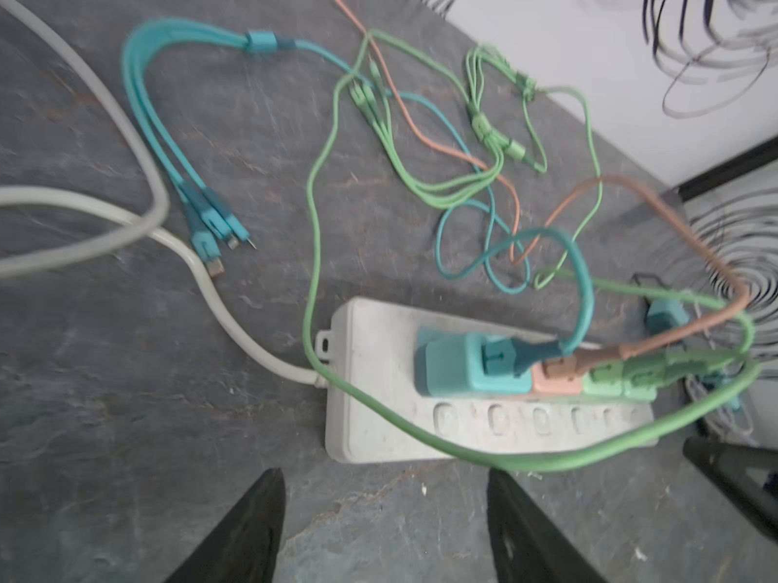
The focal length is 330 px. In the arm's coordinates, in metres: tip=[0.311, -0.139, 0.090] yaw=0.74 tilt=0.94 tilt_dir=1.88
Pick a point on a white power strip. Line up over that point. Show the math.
White power strip: pixel (368, 343)
Going straight down, the gripper lands at: (294, 459)
Gap right in the picture ~ 0.026 m
Gap up in the picture ~ 0.054 m
Picture right, in the arm's axes = (cos(yaw), sin(yaw)) = (cos(0.74), sin(0.74)) = (0.738, 0.674)
Picture up, in the arm's axes = (-sin(yaw), cos(yaw)) = (-0.674, 0.738)
Move = gap right * picture right + gap up * picture up = 0.026 * (0.738, 0.674) + 0.054 * (-0.674, 0.738) = (-0.017, 0.057) m
New position = tip + move = (0.311, -0.139) + (-0.017, 0.057) = (0.294, -0.082) m
Distance to move = sqrt((-0.017)**2 + 0.057**2) = 0.059 m
Lined up already (within 0.02 m)? 0.059 >= 0.02, so no
